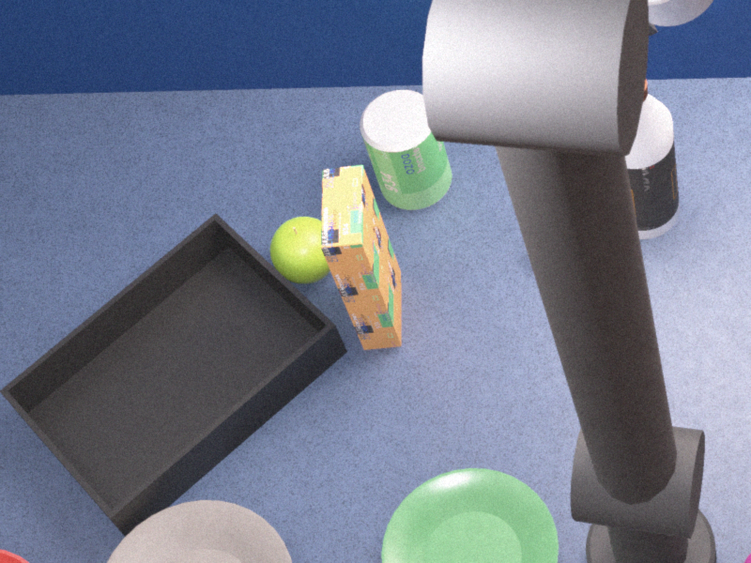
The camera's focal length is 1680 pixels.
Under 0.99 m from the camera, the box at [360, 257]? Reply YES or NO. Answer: NO
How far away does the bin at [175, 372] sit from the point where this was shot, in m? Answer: 1.65
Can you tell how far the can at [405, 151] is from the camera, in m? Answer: 1.61
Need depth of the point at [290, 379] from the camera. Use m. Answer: 1.58
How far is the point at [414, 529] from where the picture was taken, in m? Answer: 1.50
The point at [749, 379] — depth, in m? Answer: 1.52
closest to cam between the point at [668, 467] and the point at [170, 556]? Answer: point at [668, 467]
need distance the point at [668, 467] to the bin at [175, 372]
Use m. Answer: 0.58
